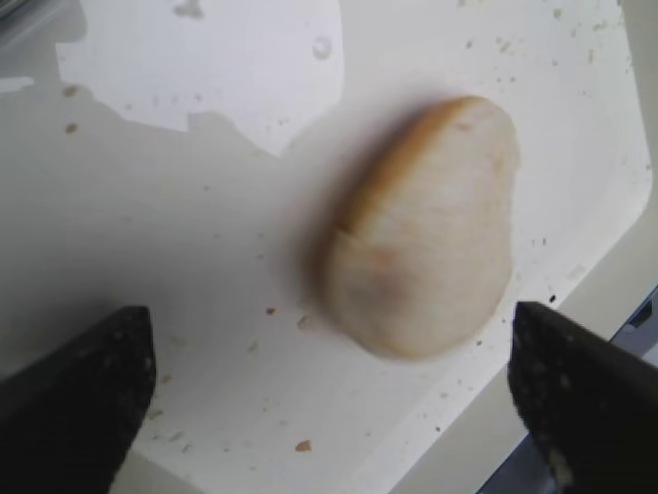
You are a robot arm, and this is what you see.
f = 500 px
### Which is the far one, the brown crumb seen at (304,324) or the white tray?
The brown crumb

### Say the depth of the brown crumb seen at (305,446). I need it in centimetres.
18.5cm

